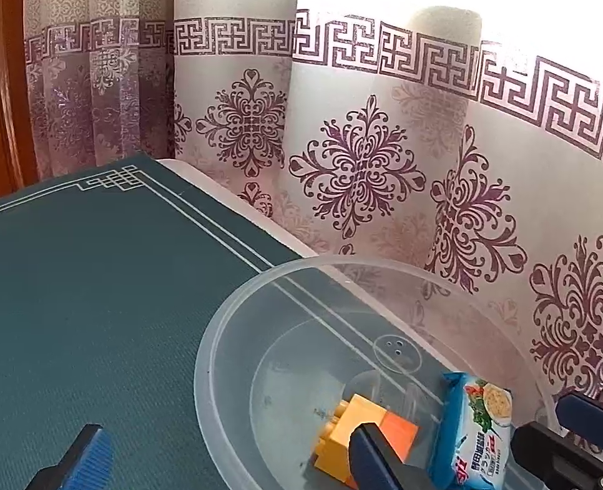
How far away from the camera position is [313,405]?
21.1 cm

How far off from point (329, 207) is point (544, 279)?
20.3cm

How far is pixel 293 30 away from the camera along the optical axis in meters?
0.424

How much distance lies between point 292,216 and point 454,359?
19.8cm

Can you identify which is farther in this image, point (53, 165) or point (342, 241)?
point (53, 165)

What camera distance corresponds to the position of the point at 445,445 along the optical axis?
181mm

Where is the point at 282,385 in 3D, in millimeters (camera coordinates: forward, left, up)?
(219, 10, -83)

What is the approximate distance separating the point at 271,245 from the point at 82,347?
0.190m

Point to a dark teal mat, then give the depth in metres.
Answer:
(56,311), 0.234 metres

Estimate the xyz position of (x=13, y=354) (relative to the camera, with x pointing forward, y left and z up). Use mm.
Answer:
(194, 188, -64)

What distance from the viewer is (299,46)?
29.5 cm

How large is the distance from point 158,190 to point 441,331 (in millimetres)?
330

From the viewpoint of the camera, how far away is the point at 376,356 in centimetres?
25.2

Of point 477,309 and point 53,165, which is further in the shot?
point 53,165

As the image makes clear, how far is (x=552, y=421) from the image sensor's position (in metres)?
0.188

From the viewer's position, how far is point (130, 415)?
0.592ft

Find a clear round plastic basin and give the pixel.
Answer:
(231, 449)

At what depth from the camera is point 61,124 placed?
1.473 ft
